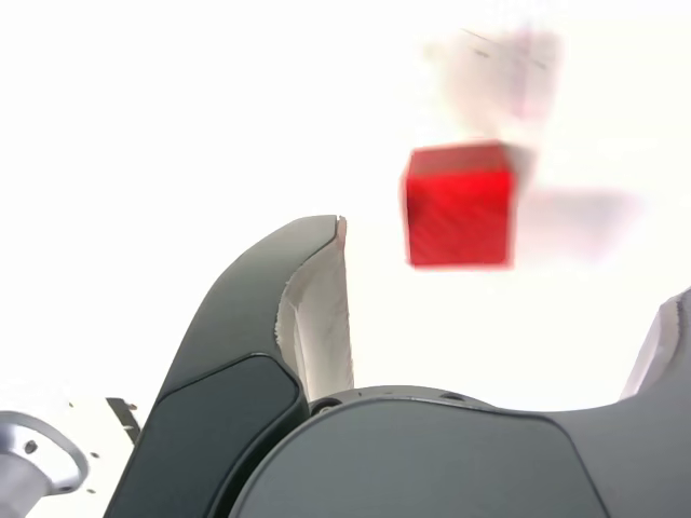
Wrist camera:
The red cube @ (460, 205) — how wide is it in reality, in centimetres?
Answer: about 3.9 centimetres
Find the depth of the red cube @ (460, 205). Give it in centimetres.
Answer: about 16.1 centimetres
